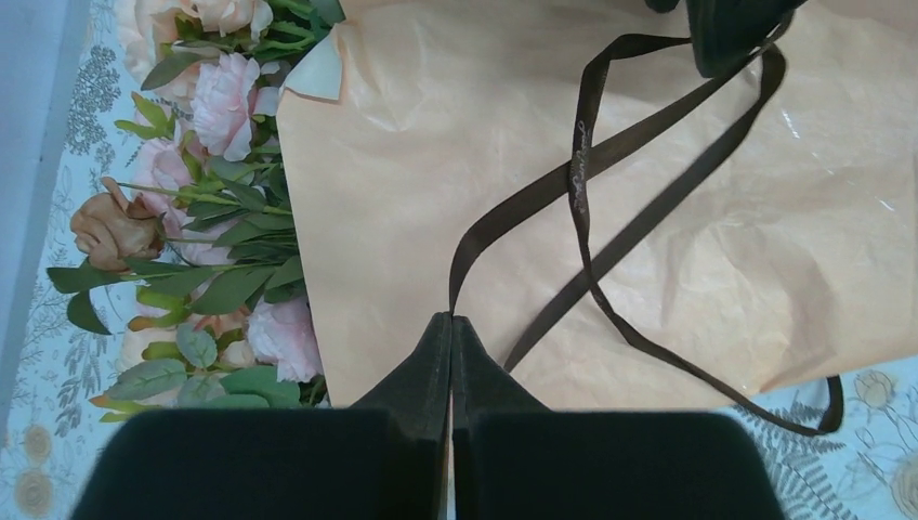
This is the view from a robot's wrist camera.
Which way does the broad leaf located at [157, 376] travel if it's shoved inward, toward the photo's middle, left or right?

Right.

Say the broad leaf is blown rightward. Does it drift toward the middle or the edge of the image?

The middle.

